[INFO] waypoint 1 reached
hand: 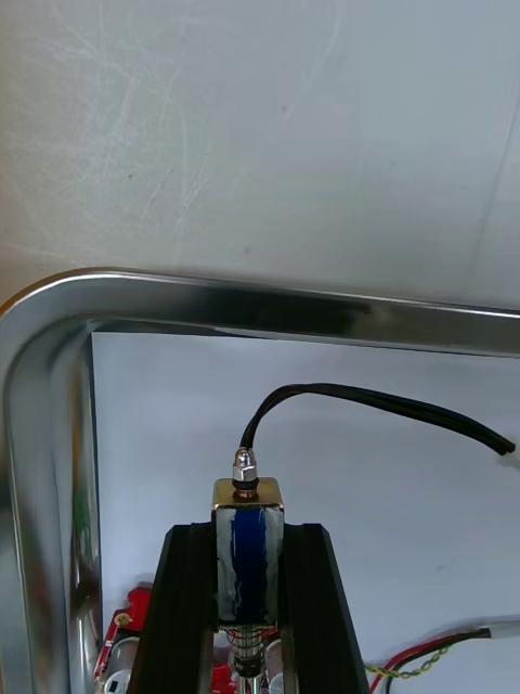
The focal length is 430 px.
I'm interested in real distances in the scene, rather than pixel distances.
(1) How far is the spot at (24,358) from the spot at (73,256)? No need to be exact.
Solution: approximately 4 cm
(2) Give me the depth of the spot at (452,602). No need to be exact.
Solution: approximately 19 cm
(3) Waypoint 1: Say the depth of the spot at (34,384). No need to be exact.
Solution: approximately 12 cm
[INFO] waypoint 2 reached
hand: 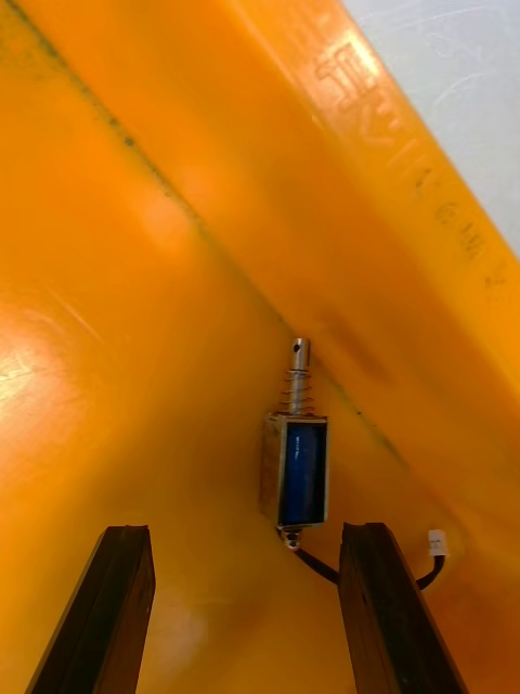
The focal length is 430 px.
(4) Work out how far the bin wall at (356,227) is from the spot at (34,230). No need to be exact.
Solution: approximately 9 cm
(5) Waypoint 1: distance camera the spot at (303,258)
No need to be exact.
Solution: approximately 13 cm
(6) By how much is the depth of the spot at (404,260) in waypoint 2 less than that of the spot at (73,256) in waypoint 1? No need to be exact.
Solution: 6 cm
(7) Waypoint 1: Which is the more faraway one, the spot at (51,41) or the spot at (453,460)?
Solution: the spot at (453,460)
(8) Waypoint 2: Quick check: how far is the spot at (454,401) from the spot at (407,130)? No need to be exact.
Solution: approximately 5 cm
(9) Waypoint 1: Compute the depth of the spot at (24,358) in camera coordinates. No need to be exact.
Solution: approximately 11 cm
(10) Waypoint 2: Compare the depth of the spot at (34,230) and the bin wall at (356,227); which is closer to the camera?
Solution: the bin wall at (356,227)
